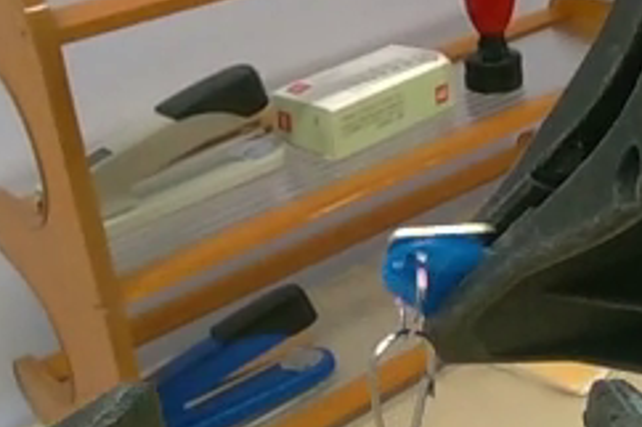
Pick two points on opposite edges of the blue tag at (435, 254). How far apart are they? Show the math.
True span ≈ 1.4 cm
Edge pixels: (407, 228), (463, 280)
Span in the image = √((463 - 407)² + (280 - 228)²) = 76 px
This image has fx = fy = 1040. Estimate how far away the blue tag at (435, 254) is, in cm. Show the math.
Depth = focal length × true span / span in the image = 1040 × 1.4 / 76 = 19.2 cm
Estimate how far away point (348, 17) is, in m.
0.78
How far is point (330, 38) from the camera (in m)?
0.78
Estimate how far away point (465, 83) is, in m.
0.72
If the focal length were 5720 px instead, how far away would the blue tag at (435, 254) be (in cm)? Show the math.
Depth = focal length × true span / span in the image = 5720 × 1.4 / 76 = 105.4 cm
